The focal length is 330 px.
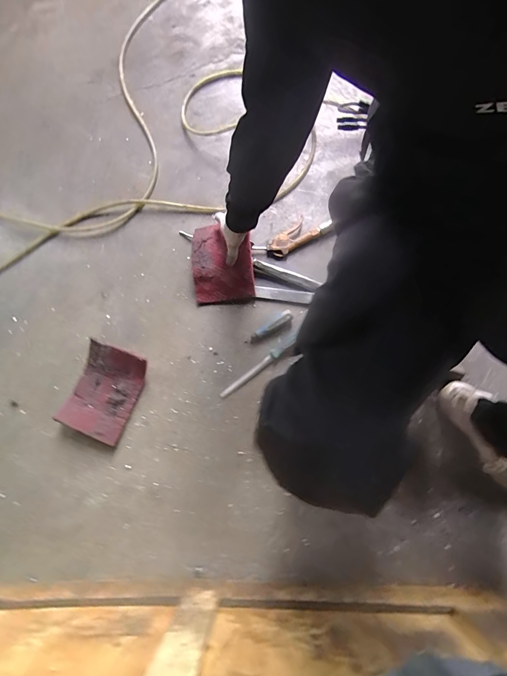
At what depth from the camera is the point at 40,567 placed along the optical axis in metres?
0.69

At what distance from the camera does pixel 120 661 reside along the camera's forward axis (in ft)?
1.53

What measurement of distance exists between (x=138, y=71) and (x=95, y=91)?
144mm

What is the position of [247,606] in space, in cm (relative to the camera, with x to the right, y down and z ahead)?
(-1.1, 47.5, 59.0)

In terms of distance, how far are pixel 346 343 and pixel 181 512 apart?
58.7 centimetres

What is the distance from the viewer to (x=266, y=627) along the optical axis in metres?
0.55

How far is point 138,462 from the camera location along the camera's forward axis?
73.7cm

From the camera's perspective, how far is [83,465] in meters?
0.75

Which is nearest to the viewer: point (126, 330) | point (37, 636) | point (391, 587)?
point (37, 636)

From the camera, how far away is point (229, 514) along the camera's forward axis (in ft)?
2.33

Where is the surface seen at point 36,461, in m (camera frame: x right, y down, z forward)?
(-0.491, 0.280, 0.754)

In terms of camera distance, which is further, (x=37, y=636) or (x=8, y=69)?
(x=8, y=69)

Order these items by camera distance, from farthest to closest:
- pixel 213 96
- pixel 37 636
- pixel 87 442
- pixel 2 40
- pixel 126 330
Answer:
pixel 2 40, pixel 213 96, pixel 126 330, pixel 87 442, pixel 37 636

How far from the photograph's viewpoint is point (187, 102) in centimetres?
97.2

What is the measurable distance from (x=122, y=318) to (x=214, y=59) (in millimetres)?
840

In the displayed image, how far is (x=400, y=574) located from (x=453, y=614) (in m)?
0.10

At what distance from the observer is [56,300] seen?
0.84m

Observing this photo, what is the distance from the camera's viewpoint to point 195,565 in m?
0.68

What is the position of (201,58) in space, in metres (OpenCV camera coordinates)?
(-0.158, -0.848, 1.012)

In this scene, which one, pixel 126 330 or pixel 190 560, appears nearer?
pixel 190 560

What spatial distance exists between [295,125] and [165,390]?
587 millimetres

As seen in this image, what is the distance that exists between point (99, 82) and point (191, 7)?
15.68 inches

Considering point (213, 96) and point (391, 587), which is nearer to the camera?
point (391, 587)
